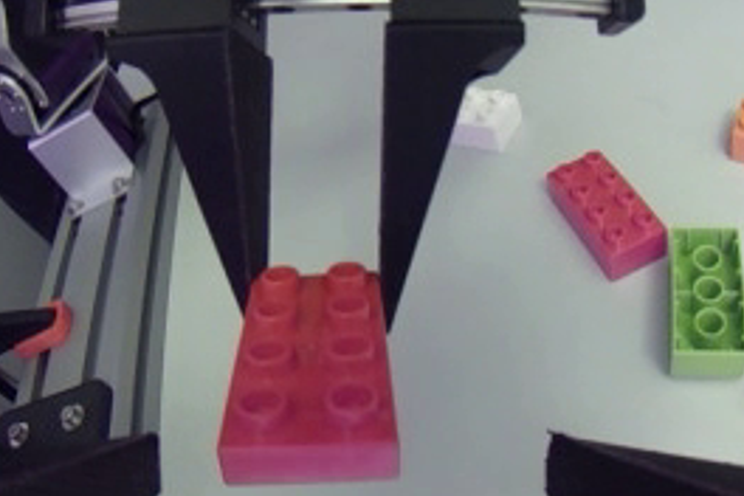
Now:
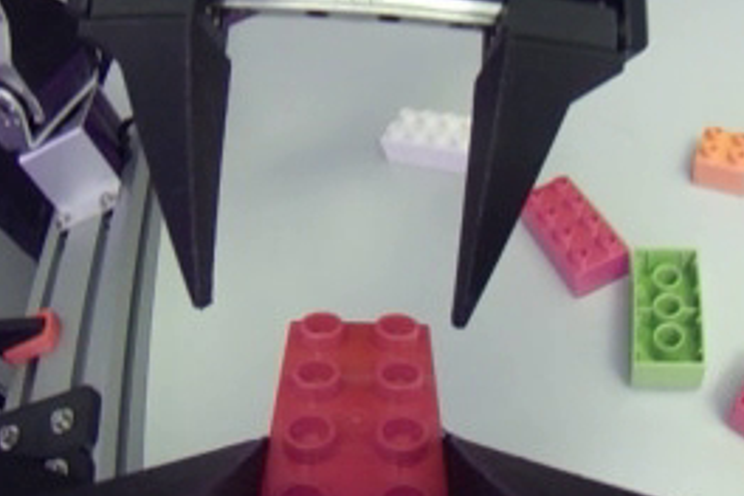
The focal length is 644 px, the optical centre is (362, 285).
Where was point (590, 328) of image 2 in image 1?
[626, 313]
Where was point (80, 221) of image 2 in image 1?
[92, 207]
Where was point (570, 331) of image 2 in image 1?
[605, 316]
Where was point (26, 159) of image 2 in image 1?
[35, 145]
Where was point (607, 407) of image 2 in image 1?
[645, 397]
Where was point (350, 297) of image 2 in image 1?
hidden
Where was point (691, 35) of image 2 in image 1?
[721, 5]
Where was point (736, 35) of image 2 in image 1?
out of view
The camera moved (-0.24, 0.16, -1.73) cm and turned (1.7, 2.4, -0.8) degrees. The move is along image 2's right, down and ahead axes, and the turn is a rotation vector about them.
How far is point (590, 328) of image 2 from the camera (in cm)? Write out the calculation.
Match in image 1: (626, 313)
Lens distortion: too large to triangulate
Depth ≈ 28.5 cm
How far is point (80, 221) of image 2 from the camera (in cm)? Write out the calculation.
Match in image 1: (92, 207)
Lens distortion: too large to triangulate
Depth ≈ 41.7 cm
